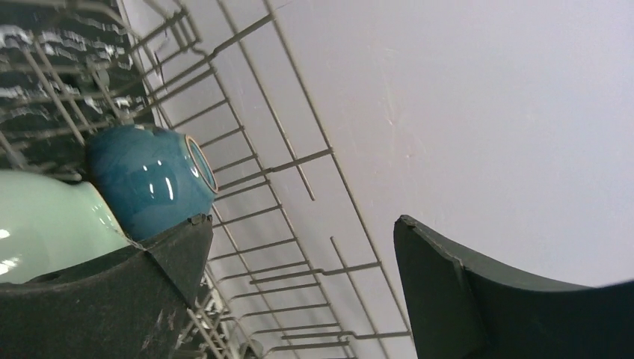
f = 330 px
left or right for the teal-blue bowl at <149, 180>
=> That's left.
how far do the fingers have to go forward to get to the teal-blue bowl at <149, 180>
=> Roughly 8.8 centimetres.
Side offset from my fingertips to the mint bowl at <45, 225>?
=> I'd say 13.8 centimetres to the left.
Tell me whether the jaws would still fall short of the mint bowl at <45, 225> once pushed 2.7 centimetres along their axis. Yes or no?
=> No.
